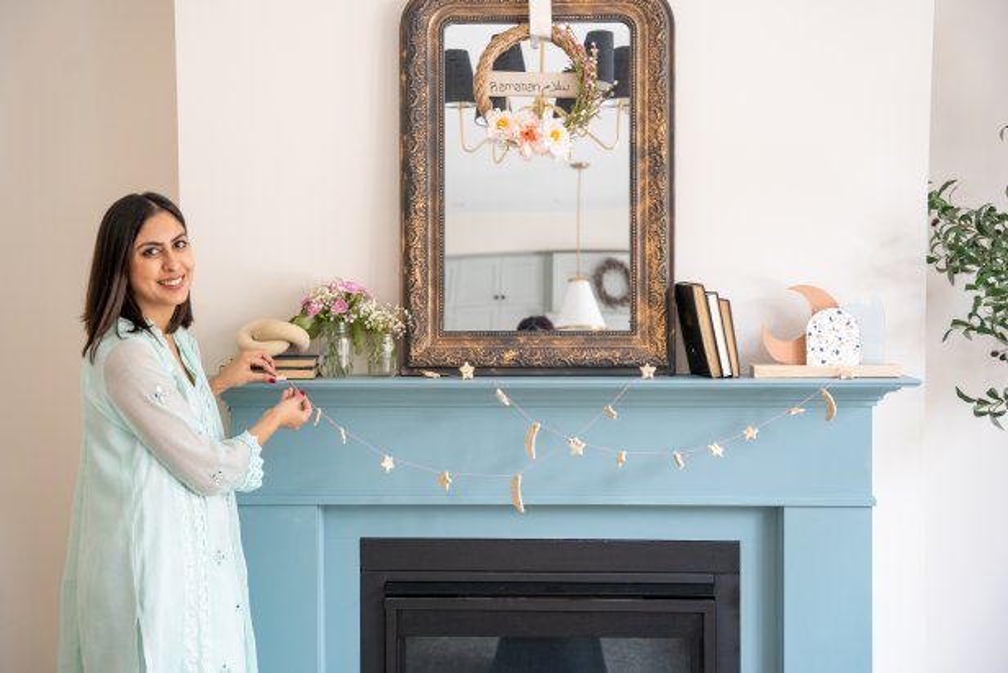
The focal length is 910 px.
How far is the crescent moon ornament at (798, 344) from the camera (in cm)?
221.5
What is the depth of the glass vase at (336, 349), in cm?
226.0
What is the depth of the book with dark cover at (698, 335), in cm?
215.2
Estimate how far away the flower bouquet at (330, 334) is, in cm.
224.0
